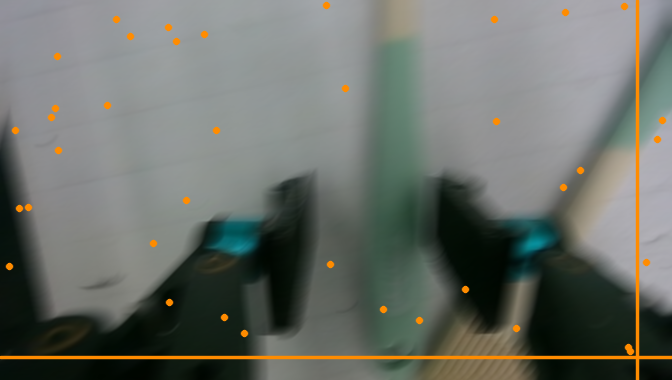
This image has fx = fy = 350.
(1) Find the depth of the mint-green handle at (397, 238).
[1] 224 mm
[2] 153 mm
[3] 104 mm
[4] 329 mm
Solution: [3] 104 mm
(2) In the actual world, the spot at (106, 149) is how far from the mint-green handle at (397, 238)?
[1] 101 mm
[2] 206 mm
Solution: [1] 101 mm
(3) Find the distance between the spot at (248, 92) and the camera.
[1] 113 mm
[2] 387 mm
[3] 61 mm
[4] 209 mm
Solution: [1] 113 mm
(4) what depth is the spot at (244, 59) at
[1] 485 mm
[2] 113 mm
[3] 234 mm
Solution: [2] 113 mm
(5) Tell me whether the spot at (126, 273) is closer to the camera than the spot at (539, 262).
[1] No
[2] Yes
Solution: [1] No
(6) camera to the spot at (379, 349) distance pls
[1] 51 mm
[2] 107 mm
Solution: [2] 107 mm
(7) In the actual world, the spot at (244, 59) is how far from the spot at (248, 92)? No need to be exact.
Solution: 11 mm
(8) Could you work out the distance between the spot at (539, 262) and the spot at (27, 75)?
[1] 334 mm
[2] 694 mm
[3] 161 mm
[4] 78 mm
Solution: [3] 161 mm
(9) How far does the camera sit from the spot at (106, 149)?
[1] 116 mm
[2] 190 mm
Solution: [1] 116 mm
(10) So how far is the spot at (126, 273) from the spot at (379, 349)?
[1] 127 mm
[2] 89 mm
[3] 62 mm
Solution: [2] 89 mm
